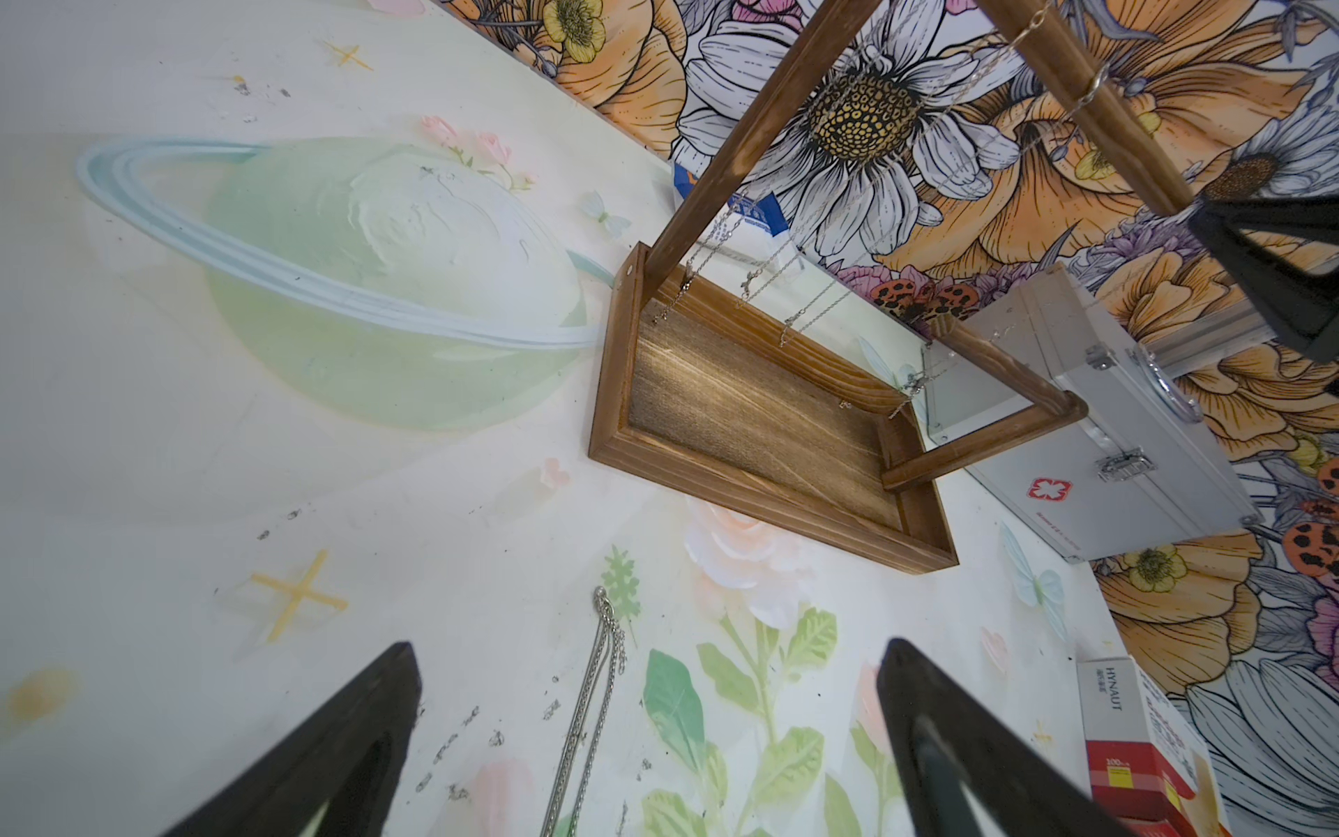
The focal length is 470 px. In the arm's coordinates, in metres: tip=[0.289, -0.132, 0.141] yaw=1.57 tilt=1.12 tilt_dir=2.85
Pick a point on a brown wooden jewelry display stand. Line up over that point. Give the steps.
Brown wooden jewelry display stand: at (741, 420)
Where the gripper would land: (488, 699)
Error right in the image ≈ 0.158 m
Error up in the image ≈ 0.174 m
Image right, in the arm's axes = (cos(yaw), sin(yaw)) = (cos(1.57), sin(1.57)) = (0.001, 1.000)
Image up, in the arm's axes = (-sin(yaw), cos(yaw)) = (-1.000, 0.001)
Move = error right · image right + error up · image up = 0.158 · (0.001, 1.000) + 0.174 · (-1.000, 0.001) = (-0.174, 0.158) m
Target = tip + move = (0.289, -0.132) + (-0.174, 0.158) = (0.115, 0.026) m
Length of the move = √((-0.174)² + 0.158²) = 0.235 m
Lined up before the move (within 0.02 m)? 0.235 ≥ 0.02, so no
